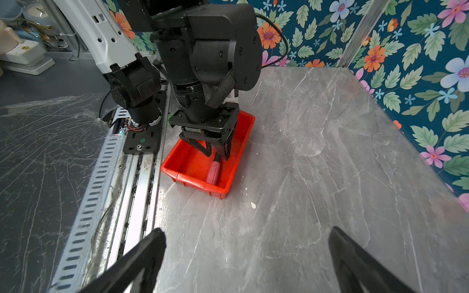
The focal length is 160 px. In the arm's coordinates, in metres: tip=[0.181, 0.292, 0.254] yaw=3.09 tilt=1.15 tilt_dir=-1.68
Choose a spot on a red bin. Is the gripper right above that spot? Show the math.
Red bin: pixel (195, 183)
Where the gripper would land: (220, 271)
Error right in the picture ≈ -0.057 m
Error up in the picture ≈ 0.116 m
Picture right, in the arm's axes = (cos(yaw), sin(yaw)) = (cos(3.09), sin(3.09)) = (-0.999, 0.052)
Picture up, in the arm's axes = (-sin(yaw), cos(yaw)) = (-0.052, -0.999)
Move = error right * picture right + error up * picture up = -0.057 * (-0.999, 0.052) + 0.116 * (-0.052, -0.999) = (0.051, -0.119) m
Goal = tip + move = (0.181, 0.292) + (0.051, -0.119) = (0.232, 0.173) m
Length of the move = sqrt(0.051^2 + (-0.119)^2) = 0.129 m
Lined up (within 0.02 m)? 0.129 >= 0.02, so no
